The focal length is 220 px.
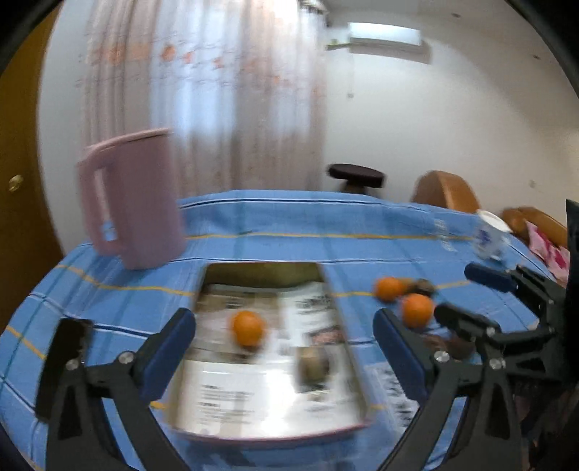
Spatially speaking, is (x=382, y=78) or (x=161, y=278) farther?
(x=382, y=78)

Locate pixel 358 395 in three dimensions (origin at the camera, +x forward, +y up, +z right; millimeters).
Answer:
(159, -133, 68)

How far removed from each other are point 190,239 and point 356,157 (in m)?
2.459

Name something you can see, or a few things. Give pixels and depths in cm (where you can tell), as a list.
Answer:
- white cup (490, 236)
- pink jug (134, 203): 26.4 cm
- paper-lined metal tray (356, 366): 16.4 cm
- black phone (62, 355)

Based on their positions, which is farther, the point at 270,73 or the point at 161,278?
the point at 270,73

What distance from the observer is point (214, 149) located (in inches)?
43.66

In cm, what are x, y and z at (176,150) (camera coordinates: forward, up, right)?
(91.4, 47.3, -52.0)

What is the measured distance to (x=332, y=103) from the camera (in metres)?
2.132

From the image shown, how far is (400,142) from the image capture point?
6.812 ft

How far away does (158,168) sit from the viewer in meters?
0.271

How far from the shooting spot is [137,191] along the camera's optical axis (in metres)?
0.260

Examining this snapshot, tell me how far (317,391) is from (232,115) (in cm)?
141.8

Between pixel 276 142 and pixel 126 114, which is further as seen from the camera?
pixel 276 142

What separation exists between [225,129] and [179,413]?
1.346 m

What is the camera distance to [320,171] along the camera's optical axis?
99.33 inches

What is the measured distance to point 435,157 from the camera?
6.417 ft

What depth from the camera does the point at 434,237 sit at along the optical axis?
0.431 m

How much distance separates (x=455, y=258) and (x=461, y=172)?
97.15 inches
